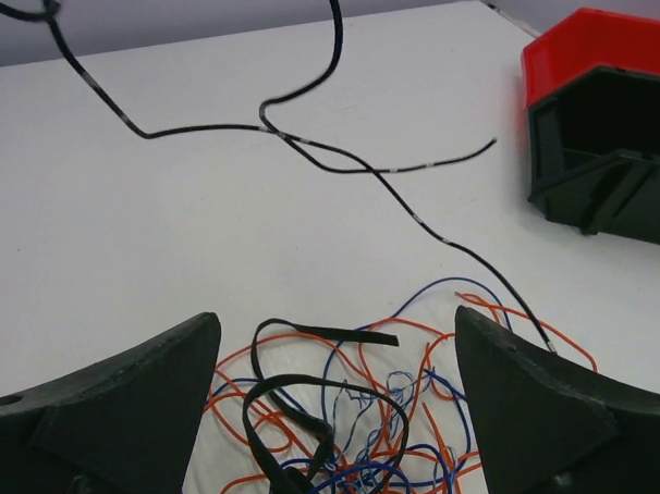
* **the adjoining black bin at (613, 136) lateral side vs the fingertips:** right
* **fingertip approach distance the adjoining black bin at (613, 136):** 9.7in
